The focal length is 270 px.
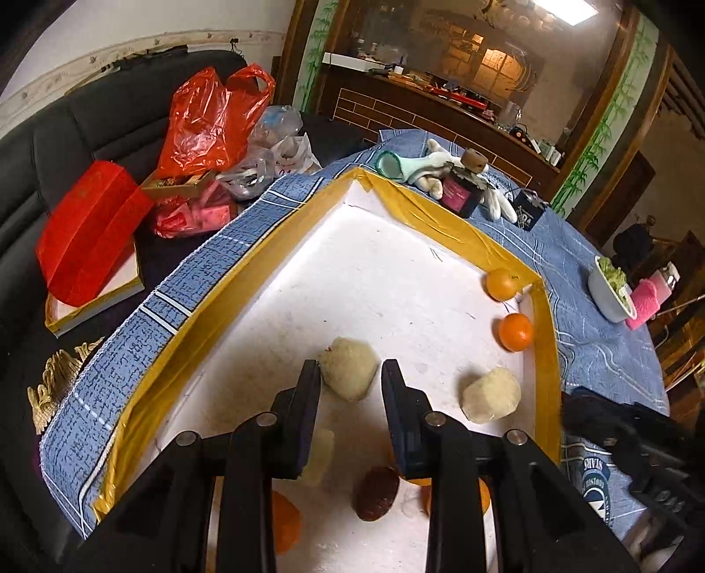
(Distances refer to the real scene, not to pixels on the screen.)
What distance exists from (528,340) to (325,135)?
99.6cm

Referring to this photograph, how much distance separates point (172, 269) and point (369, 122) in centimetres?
104.2

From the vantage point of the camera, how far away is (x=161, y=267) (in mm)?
513

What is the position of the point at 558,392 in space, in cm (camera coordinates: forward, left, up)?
(15.2, -15.7, -7.3)

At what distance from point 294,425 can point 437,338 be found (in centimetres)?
14.6

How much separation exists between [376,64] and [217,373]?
1317 millimetres

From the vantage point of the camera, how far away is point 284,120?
0.81 m

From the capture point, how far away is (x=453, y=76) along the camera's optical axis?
903 millimetres

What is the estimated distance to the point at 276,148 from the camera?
76.9 cm

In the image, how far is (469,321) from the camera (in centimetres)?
21.9

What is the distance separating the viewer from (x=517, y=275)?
24.9cm

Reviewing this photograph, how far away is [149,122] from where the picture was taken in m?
0.57

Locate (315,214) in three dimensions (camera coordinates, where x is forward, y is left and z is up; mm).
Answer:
(203, 28, 64)

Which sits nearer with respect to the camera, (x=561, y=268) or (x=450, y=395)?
(x=450, y=395)

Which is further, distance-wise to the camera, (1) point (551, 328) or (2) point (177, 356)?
(1) point (551, 328)

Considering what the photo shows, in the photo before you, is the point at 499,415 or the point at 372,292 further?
the point at 372,292

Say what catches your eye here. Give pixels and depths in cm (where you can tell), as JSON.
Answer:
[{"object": "pink bottle", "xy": [648, 295]}, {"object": "pale tan fruit", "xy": [349, 368], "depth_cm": 13.1}, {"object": "yellow-rimmed white tray", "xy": [445, 229], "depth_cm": 25.2}]

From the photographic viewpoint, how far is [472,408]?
155mm
